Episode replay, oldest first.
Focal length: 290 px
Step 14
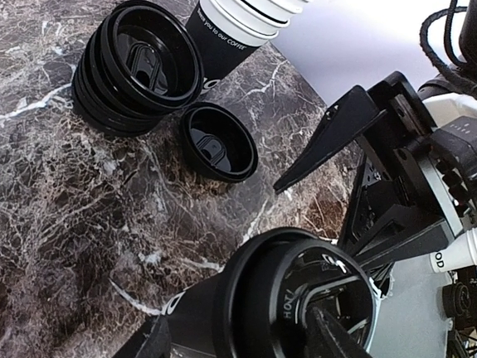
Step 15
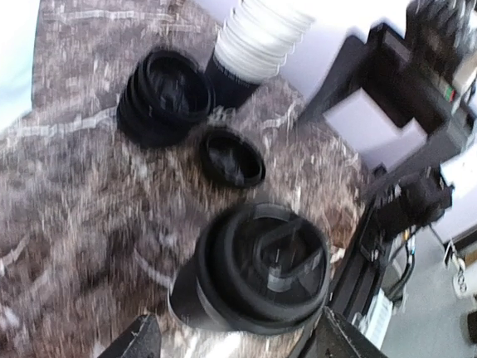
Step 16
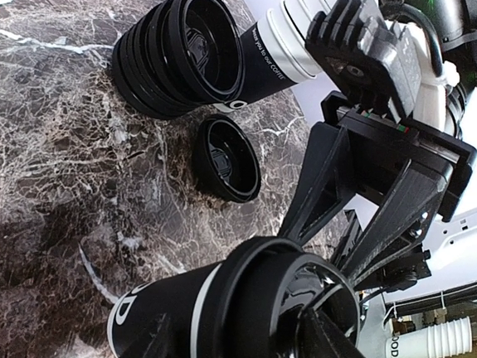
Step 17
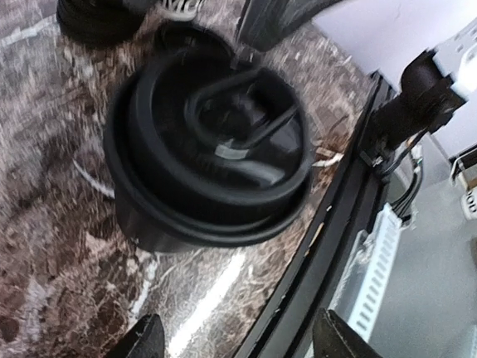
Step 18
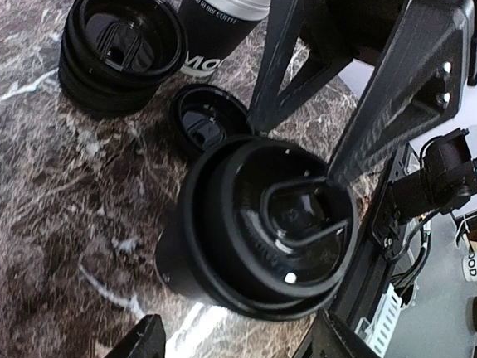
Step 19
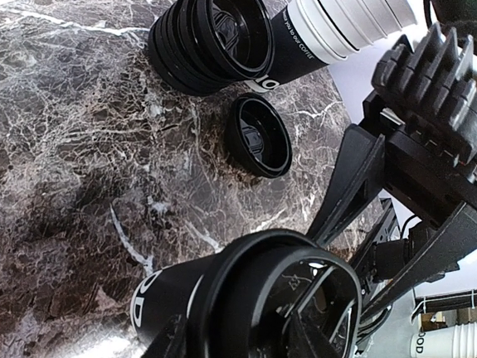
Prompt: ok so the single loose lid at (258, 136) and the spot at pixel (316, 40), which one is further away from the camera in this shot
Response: The single loose lid at (258, 136).

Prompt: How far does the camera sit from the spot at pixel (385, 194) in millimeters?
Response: 583 mm.

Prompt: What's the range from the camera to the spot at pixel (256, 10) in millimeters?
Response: 216 mm.

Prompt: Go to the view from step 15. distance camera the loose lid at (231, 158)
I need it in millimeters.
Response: 361 mm.

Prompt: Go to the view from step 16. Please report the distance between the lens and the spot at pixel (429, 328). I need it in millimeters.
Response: 501 mm.

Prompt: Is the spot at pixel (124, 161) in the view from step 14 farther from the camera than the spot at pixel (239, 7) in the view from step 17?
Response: No.

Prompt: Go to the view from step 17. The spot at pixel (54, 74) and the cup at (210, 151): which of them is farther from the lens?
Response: The spot at pixel (54, 74).

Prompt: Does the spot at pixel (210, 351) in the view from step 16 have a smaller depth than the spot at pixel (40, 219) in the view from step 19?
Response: Yes.

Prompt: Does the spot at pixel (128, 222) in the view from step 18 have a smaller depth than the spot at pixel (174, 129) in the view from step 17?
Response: No.

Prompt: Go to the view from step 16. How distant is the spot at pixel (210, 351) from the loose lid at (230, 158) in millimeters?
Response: 231 mm.

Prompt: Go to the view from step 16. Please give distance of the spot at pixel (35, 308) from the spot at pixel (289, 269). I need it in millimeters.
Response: 136 mm.

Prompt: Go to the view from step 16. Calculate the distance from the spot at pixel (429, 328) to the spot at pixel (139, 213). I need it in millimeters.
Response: 686 mm.

